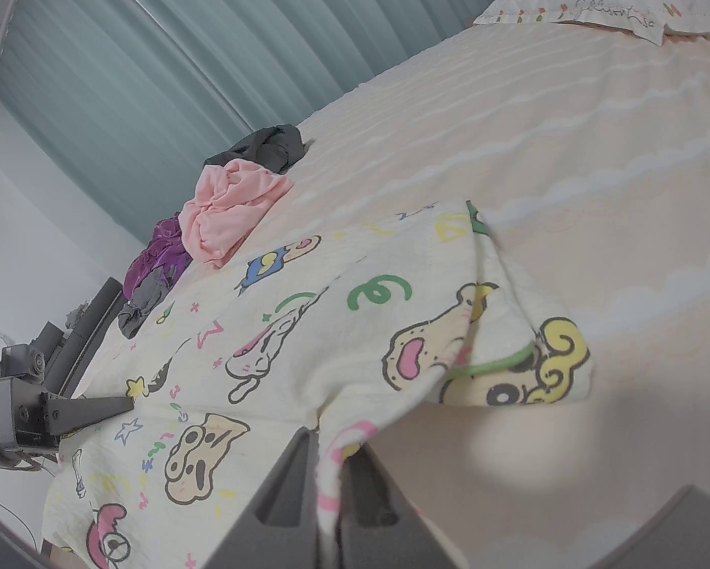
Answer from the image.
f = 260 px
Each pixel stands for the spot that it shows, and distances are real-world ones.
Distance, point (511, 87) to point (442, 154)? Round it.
I get 15 cm.
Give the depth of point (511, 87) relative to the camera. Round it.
Around 23 cm.
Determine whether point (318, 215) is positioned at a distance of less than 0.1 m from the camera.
Nope.
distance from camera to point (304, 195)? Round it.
Its depth is about 32 cm.
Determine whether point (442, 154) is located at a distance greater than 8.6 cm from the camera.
Yep.
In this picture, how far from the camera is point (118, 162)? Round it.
Close to 138 cm.
